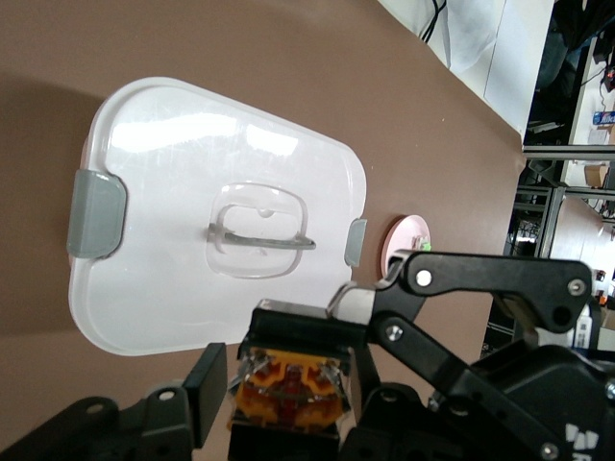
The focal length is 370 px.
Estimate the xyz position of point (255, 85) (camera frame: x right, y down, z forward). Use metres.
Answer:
(-0.078, -0.211, 0.526)

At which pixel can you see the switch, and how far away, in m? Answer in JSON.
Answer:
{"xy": [289, 403], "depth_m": 0.126}

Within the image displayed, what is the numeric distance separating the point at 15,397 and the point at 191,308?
0.232 meters

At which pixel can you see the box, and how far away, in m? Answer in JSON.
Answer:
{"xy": [182, 173], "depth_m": 0.317}

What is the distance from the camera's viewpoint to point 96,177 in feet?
0.894

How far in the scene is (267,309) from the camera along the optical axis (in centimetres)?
14.7

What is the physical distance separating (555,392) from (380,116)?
662 millimetres

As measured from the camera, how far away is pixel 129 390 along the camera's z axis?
0.476 metres

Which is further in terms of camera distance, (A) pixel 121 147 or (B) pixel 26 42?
(B) pixel 26 42

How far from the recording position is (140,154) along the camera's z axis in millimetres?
292

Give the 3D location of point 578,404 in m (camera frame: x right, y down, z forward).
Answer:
(0.094, 0.059, 0.129)

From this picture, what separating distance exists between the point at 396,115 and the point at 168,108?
0.563m

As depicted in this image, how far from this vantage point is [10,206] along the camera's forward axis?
0.362 m

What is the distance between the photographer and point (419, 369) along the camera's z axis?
140 mm

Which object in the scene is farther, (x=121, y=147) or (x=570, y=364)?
(x=121, y=147)

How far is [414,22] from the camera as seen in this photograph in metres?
0.745

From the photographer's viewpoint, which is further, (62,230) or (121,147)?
(62,230)

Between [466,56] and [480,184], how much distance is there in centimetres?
37.1

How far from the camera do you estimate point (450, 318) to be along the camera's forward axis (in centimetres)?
112.2
